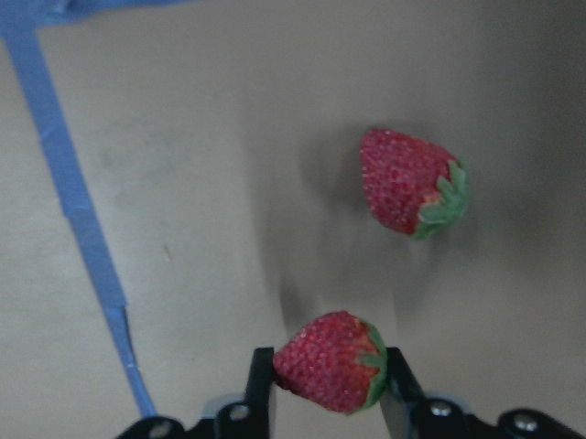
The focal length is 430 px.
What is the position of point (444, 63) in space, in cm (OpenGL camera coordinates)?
(5.1, 5.4, -14.5)

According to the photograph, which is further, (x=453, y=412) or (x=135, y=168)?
(x=135, y=168)

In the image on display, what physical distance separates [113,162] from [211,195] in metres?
0.034

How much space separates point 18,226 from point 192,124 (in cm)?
7.1

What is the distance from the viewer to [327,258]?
164 millimetres

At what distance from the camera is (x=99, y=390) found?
0.568ft

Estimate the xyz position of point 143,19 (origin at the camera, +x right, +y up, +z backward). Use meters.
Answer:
(-0.047, 0.062, -0.131)

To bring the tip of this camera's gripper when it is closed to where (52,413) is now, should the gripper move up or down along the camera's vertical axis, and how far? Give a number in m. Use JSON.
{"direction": "down", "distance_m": 0.022}

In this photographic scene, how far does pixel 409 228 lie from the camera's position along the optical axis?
133mm

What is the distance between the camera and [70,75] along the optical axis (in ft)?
0.440

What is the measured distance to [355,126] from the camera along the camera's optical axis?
0.149 m

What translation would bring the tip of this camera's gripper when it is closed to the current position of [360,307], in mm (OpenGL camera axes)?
(15, 22, -12)

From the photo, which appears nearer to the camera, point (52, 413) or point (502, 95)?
point (502, 95)

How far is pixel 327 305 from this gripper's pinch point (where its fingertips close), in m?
0.026

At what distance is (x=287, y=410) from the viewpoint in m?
0.186

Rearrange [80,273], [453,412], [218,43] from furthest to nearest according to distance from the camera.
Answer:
[80,273] > [218,43] > [453,412]

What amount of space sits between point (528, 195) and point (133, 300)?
157mm

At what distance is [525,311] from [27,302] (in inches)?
7.86

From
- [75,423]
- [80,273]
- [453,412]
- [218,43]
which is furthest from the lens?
[75,423]

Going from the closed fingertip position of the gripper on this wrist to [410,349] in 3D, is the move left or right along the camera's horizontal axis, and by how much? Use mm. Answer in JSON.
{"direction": "right", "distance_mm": 38}

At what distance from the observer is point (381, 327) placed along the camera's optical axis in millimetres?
177

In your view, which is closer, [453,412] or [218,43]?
[453,412]

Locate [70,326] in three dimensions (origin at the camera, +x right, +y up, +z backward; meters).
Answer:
(-0.086, -0.041, -0.163)

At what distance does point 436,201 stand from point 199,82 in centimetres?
8.4

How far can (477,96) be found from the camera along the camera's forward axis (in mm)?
150

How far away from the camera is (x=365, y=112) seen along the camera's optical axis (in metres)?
0.148
